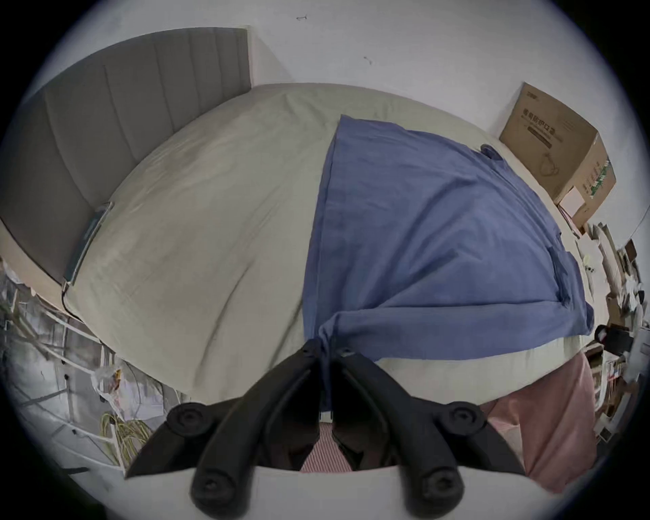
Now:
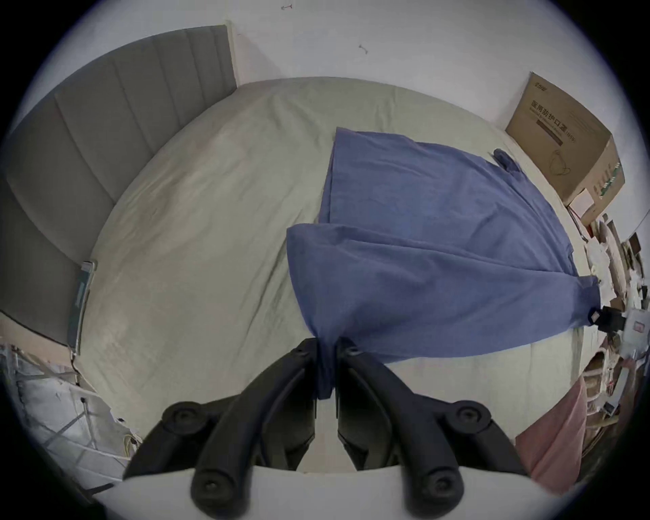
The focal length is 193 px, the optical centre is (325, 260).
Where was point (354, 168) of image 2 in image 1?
[353, 141]
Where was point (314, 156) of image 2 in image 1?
[321, 132]
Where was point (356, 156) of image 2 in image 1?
[355, 135]
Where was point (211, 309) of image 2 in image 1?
[225, 219]
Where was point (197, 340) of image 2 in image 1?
[207, 242]
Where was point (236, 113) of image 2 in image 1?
[254, 104]
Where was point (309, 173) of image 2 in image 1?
[317, 141]
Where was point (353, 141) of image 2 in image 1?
[353, 126]
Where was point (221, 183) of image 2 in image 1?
[243, 145]
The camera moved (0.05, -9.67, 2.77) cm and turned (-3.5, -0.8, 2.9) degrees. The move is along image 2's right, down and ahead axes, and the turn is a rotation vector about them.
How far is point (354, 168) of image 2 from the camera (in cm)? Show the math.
Match in image 1: (353, 141)
Lens distortion: too large to triangulate
Estimated depth ≈ 24.7 cm
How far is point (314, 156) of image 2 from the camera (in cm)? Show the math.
Match in image 1: (321, 132)
Lens distortion: too large to triangulate
Estimated depth ≈ 26.0 cm
